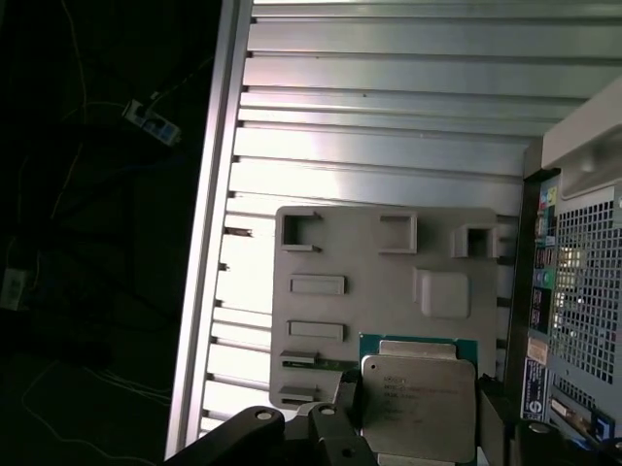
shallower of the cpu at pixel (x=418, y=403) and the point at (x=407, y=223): the cpu at pixel (x=418, y=403)
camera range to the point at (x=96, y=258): 125.8 centimetres
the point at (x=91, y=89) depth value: 128.8 centimetres
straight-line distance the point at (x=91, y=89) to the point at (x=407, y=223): 133.9 centimetres
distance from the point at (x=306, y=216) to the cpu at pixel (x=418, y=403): 23.6 centimetres
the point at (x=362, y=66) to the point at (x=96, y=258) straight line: 116.8 centimetres
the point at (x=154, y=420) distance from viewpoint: 119.5 centimetres
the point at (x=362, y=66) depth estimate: 39.9 centimetres
